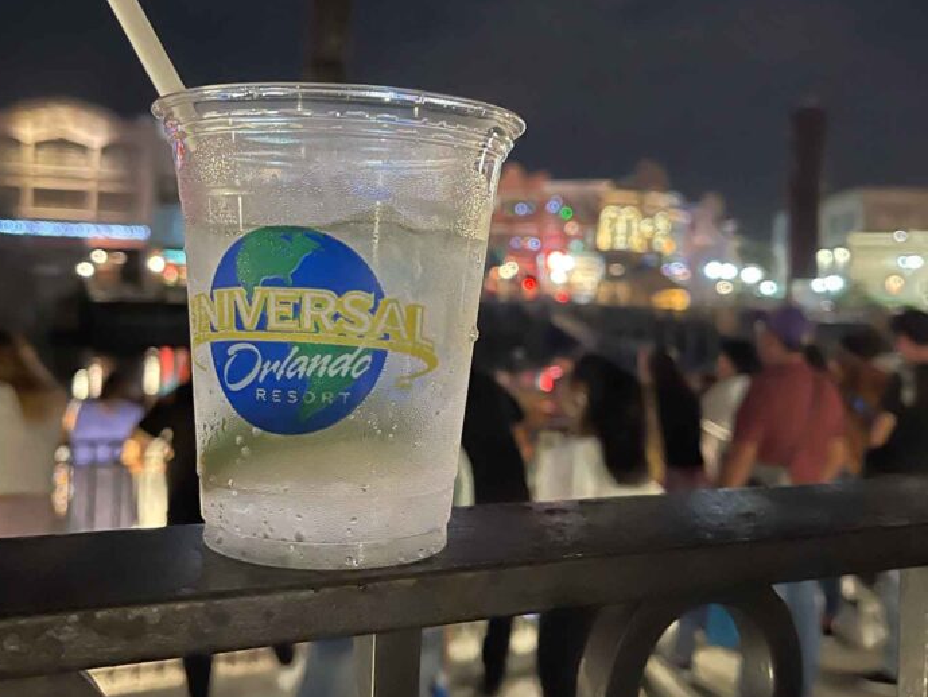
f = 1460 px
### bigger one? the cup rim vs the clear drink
clear drink

